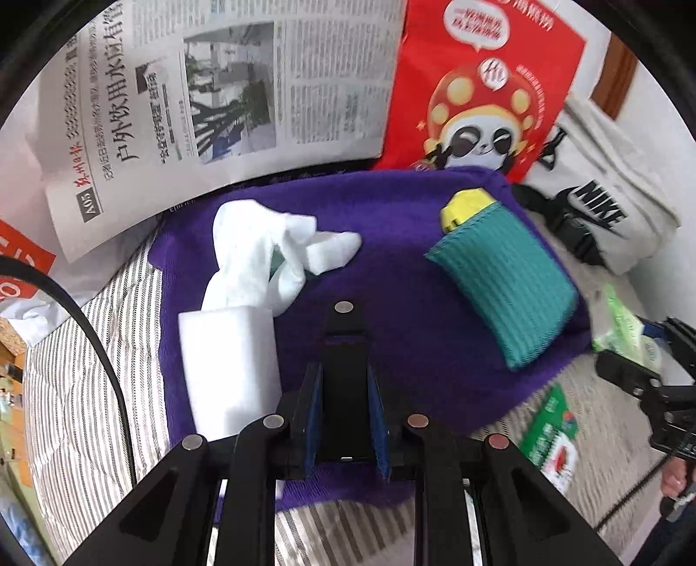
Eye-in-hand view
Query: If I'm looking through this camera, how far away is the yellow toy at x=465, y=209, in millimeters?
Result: Approx. 206 mm
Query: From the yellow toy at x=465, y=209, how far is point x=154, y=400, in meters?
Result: Approx. 0.288 m
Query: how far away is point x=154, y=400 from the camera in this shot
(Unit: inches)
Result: Approx. 5.6 in
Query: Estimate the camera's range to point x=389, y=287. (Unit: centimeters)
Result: Approx. 19.7 cm
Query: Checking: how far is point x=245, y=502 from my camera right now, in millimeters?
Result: Approx. 45 mm
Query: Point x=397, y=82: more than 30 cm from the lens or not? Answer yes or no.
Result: No
